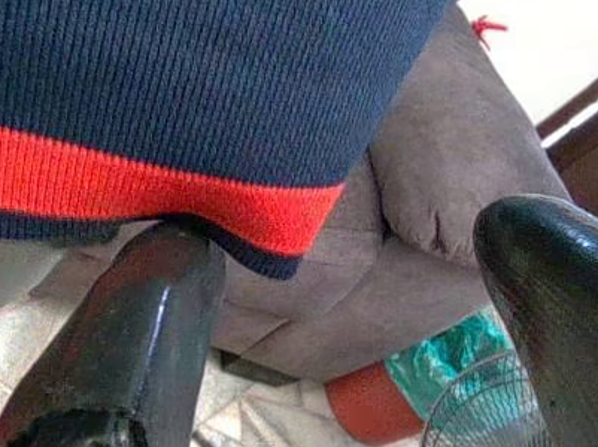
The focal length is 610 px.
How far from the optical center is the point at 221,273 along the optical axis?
0.079 meters

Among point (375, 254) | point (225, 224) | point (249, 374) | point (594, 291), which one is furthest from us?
point (249, 374)

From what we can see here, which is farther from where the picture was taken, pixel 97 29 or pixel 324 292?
pixel 324 292

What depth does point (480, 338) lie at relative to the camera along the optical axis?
3.384 feet

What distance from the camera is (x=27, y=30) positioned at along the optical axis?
73 mm

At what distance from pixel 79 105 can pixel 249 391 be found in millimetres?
895

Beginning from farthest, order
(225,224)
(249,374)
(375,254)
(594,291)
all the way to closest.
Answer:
(249,374) > (375,254) > (225,224) > (594,291)

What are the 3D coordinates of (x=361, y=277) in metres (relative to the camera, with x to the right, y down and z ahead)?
(0.080, 0.070, 0.785)

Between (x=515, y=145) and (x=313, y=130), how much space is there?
76.5 cm

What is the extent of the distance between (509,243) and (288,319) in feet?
2.435

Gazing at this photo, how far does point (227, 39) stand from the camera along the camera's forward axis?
0.268 feet

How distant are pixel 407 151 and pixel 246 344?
0.350m

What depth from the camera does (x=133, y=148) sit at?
86mm

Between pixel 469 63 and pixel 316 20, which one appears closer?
pixel 316 20

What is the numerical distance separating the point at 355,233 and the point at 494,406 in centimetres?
33.2

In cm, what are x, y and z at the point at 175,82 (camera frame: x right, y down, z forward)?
(-1.7, -1.9, 8.2)

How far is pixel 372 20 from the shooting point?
0.286 ft

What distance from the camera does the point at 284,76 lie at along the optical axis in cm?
8.7

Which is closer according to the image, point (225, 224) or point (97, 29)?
point (97, 29)

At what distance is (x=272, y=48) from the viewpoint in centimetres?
8.4

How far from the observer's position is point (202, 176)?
0.091 metres

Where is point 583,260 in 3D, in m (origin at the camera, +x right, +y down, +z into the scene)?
(0.035, 0.005, 0.078)
